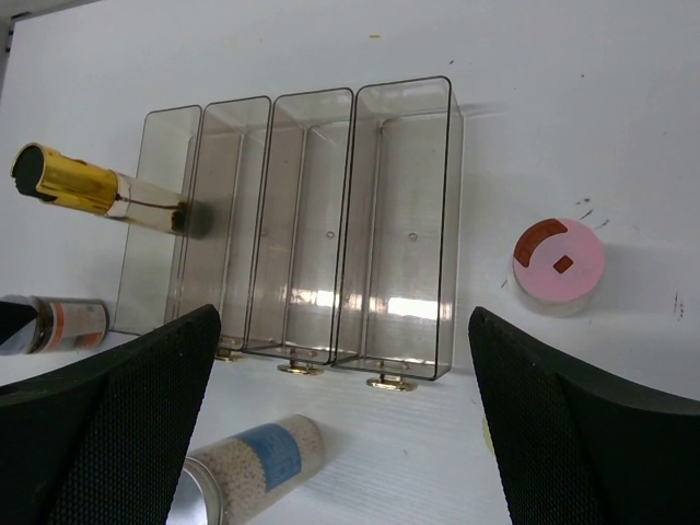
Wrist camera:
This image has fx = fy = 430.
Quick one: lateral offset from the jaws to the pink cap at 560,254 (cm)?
Right 11.6 cm
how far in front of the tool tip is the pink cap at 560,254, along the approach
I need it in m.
0.073 m
